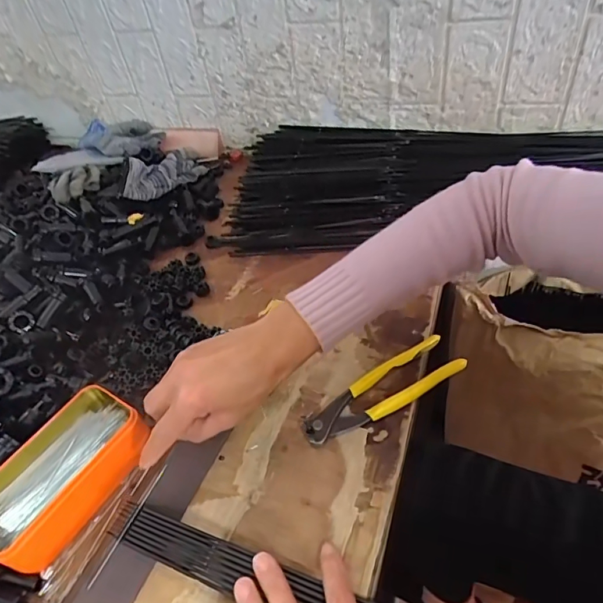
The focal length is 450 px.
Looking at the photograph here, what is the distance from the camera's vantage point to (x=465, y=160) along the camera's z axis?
0.595 meters

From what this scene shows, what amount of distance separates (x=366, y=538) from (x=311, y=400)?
13.4 cm

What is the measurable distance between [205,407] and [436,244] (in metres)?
0.226

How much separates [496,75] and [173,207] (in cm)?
46.7

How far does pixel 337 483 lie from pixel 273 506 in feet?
0.187

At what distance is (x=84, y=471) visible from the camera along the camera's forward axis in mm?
390

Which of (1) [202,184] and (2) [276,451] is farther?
(1) [202,184]

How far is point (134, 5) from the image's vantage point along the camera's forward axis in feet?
2.145

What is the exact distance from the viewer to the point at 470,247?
372 mm

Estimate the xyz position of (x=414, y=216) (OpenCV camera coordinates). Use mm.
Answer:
(96, -73, 383)

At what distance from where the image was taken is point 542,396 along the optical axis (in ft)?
2.132

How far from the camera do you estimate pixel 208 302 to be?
558 mm

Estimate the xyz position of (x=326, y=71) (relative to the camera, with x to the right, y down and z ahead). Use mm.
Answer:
(35, -320, 624)

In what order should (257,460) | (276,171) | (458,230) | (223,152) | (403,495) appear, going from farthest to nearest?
1. (223,152)
2. (276,171)
3. (403,495)
4. (257,460)
5. (458,230)

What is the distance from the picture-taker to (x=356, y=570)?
0.334 metres

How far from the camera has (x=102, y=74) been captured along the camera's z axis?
756 millimetres

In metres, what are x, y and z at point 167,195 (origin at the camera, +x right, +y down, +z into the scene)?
(-0.204, -0.161, 0.686)

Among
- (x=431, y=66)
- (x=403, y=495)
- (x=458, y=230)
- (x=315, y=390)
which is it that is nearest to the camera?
(x=458, y=230)

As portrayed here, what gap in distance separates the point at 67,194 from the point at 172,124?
0.223m

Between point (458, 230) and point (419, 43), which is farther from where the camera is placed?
point (419, 43)

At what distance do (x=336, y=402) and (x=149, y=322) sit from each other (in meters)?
0.238

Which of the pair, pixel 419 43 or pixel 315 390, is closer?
pixel 315 390

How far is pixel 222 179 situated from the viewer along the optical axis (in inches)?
29.36
